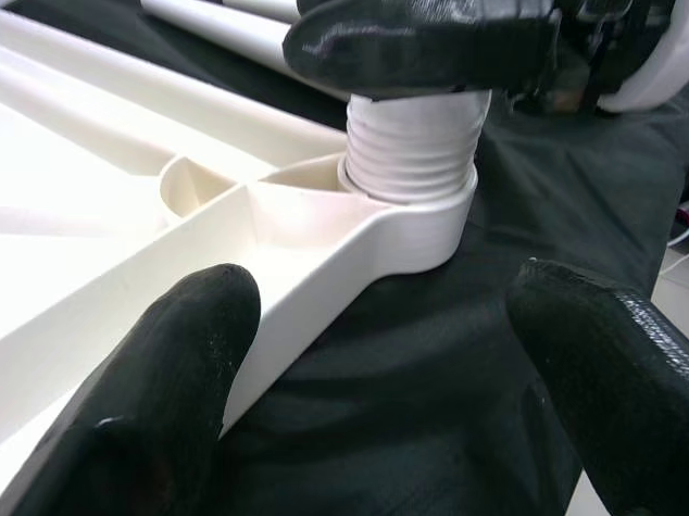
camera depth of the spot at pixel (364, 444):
12.5 cm
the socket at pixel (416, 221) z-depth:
16.0 cm
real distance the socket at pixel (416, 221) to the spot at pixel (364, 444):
7.9 cm
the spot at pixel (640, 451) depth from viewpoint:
6.1 cm
